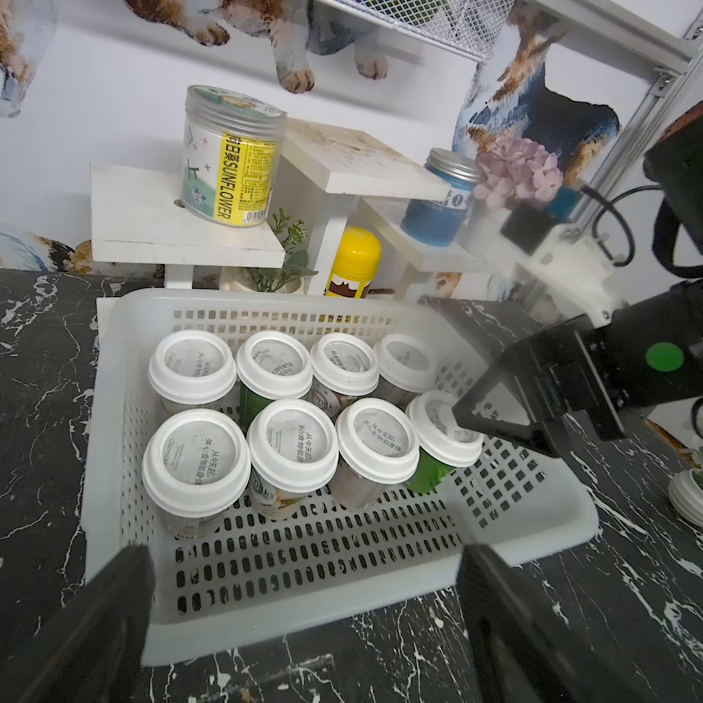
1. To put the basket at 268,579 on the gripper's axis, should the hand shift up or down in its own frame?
down
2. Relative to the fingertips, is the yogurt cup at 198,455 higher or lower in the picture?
higher
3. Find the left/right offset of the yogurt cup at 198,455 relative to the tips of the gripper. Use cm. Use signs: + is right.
-7.5
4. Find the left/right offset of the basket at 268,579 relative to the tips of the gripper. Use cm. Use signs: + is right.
-3.0
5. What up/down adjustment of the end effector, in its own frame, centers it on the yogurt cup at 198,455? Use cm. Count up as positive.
-9.6
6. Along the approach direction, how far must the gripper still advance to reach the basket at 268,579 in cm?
12.4
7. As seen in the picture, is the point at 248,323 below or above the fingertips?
above
